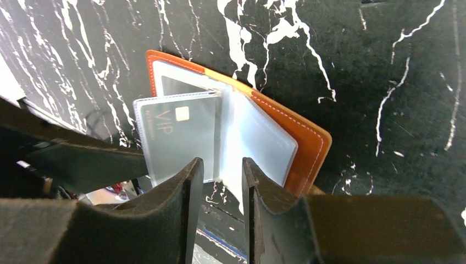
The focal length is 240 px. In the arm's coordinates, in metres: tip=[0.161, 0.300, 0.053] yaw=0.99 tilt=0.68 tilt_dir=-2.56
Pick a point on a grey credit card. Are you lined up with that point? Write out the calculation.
Grey credit card: pixel (178, 118)
Going straight down, the gripper lands at: (247, 139)
Gap right in the image ≈ -0.042 m
Gap up in the image ≈ 0.013 m
Image right, in the arm's axes = (cos(yaw), sin(yaw)) = (cos(0.99), sin(0.99)) = (0.549, 0.836)
Image up, in the arm's axes = (-sin(yaw), cos(yaw)) = (-0.836, 0.549)
Move = gap right × image right + gap up × image up = -0.042 × (0.549, 0.836) + 0.013 × (-0.836, 0.549) = (-0.034, -0.028) m
New position = tip + move = (0.161, 0.300) + (-0.034, -0.028) = (0.127, 0.272) m
Distance to move = √((-0.034)² + (-0.028)²) = 0.044 m
Lined up (within 0.02 m)? 0.044 ≥ 0.02, so no
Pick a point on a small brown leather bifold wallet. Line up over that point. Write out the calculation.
Small brown leather bifold wallet: pixel (207, 118)
Going straight down, the gripper lands at: (247, 139)
Gap right in the image ≈ -0.031 m
Gap up in the image ≈ 0.009 m
Image right, in the arm's axes = (cos(yaw), sin(yaw)) = (cos(0.99), sin(0.99)) = (0.549, 0.836)
Image up, in the arm's axes = (-sin(yaw), cos(yaw)) = (-0.836, 0.549)
Move = gap right × image right + gap up × image up = -0.031 × (0.549, 0.836) + 0.009 × (-0.836, 0.549) = (-0.025, -0.021) m
New position = tip + move = (0.161, 0.300) + (-0.025, -0.021) = (0.136, 0.279) m
Distance to move = √((-0.025)² + (-0.021)²) = 0.033 m
Lined up already (within 0.02 m)? 0.033 ≥ 0.02, so no
